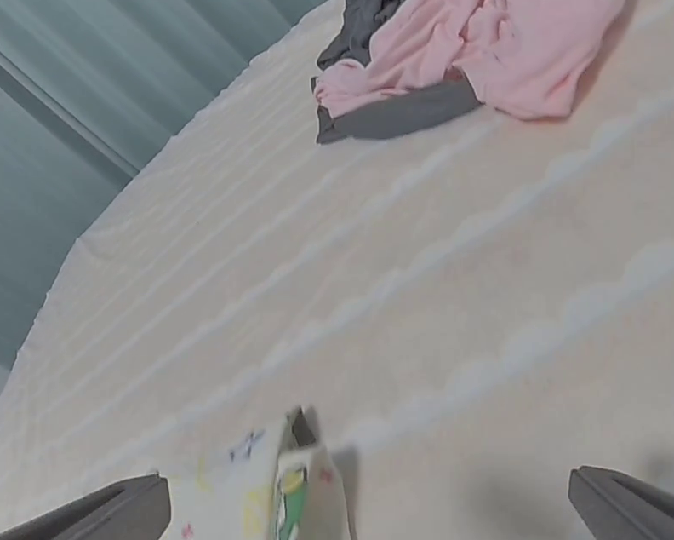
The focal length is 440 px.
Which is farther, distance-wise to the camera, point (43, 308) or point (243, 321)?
point (43, 308)

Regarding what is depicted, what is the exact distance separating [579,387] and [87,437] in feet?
1.51

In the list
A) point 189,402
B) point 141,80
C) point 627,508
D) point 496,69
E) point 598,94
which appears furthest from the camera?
point 141,80

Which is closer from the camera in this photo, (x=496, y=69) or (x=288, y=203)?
(x=496, y=69)

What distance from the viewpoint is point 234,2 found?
1.29m

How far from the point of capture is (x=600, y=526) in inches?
2.83

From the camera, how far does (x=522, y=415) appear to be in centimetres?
15.2

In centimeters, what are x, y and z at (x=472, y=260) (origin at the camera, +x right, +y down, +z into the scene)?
(6.8, -0.5, 21.3)

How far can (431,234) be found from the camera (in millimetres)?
246

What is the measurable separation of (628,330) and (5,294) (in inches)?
96.56

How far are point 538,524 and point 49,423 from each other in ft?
2.03

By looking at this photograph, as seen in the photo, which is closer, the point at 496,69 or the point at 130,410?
the point at 496,69

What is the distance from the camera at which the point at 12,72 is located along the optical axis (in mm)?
1297

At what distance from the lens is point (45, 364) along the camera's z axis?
2.418ft

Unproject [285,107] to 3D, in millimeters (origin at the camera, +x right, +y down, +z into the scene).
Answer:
(-75, -231, 608)

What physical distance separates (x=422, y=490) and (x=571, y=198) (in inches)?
5.78

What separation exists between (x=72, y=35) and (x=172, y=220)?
115.3 centimetres

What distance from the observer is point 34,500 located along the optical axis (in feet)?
1.38

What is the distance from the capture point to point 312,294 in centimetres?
28.7

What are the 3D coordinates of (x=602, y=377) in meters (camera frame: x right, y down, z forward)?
(0.094, 0.039, 0.138)

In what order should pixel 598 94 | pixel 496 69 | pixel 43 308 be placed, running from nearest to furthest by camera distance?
pixel 598 94 → pixel 496 69 → pixel 43 308

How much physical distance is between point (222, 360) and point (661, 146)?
0.30 metres

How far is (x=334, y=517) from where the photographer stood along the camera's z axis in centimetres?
16.8
